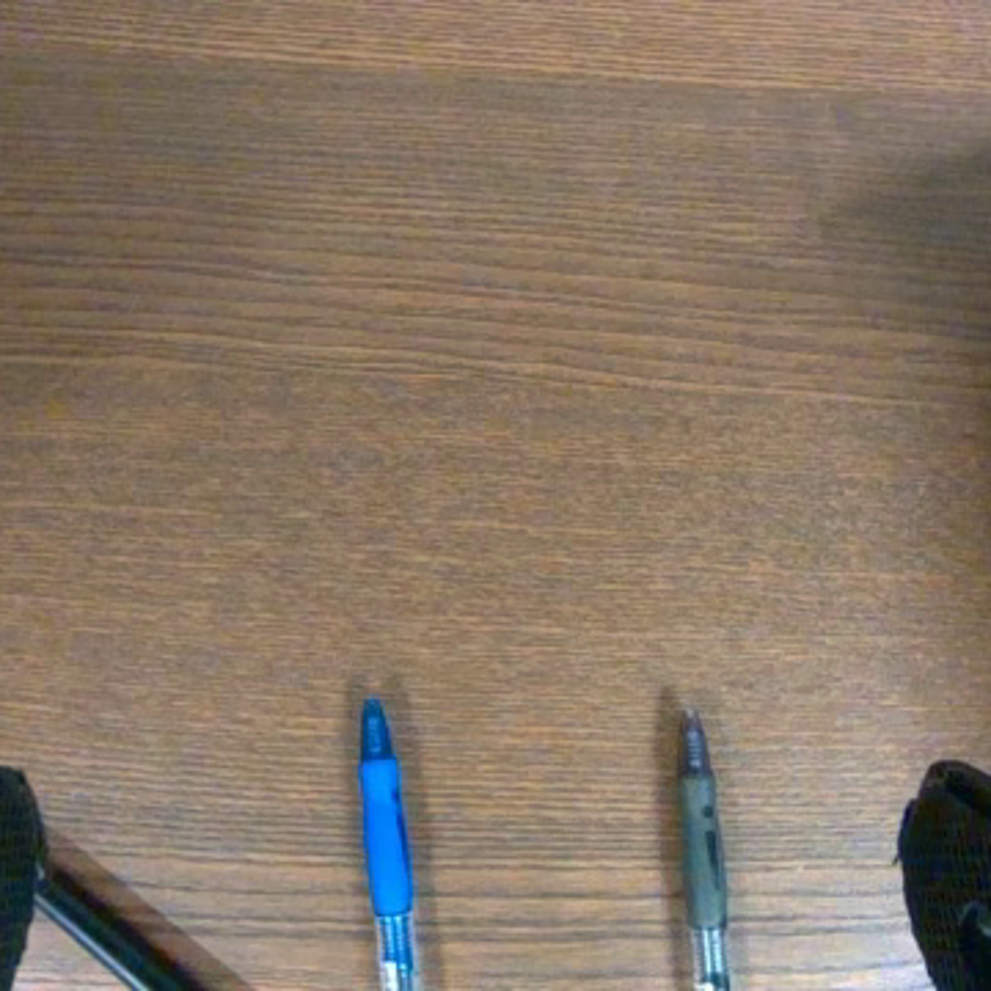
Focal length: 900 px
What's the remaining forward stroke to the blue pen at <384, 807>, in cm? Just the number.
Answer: 11.2
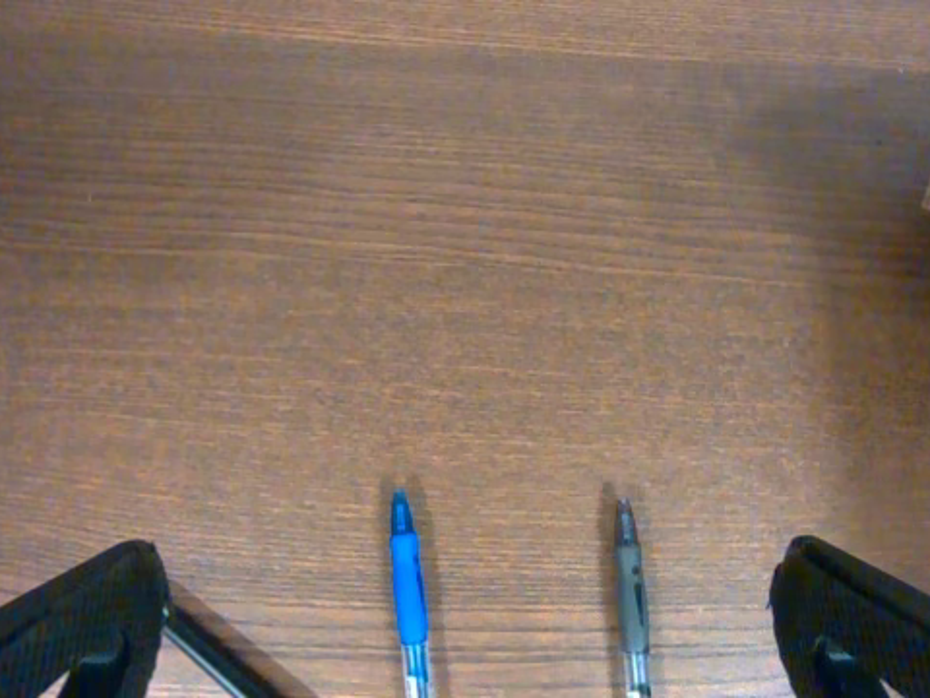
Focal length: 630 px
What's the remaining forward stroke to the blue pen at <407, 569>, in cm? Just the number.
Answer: 11.1
